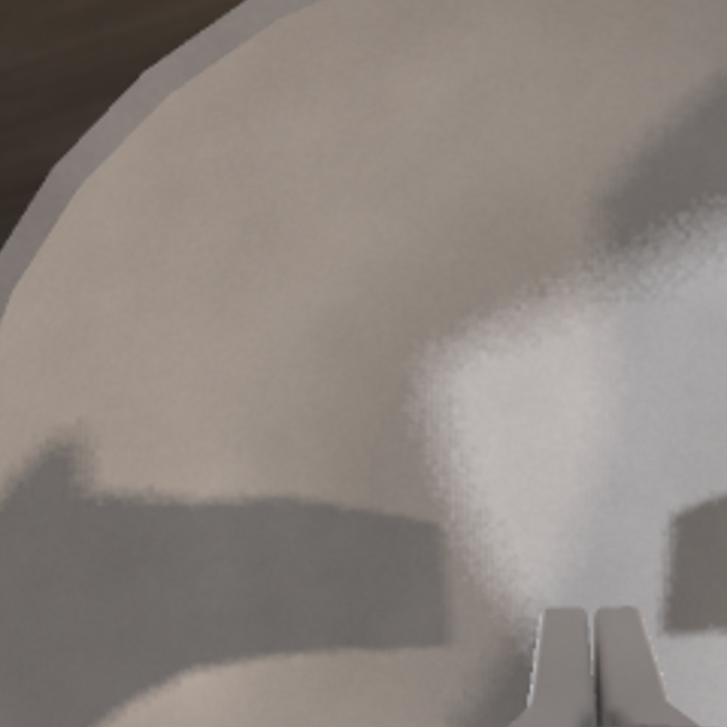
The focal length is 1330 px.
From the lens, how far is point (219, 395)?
0.180 metres

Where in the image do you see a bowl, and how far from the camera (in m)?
(595, 380), 0.183 m

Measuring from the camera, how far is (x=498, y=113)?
0.536ft

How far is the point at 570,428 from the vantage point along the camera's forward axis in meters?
0.185

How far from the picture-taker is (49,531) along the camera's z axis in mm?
170

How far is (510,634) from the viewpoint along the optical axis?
0.645 ft

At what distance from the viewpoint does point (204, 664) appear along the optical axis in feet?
0.620

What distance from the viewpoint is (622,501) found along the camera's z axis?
0.618ft

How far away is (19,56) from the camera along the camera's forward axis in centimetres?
17.9
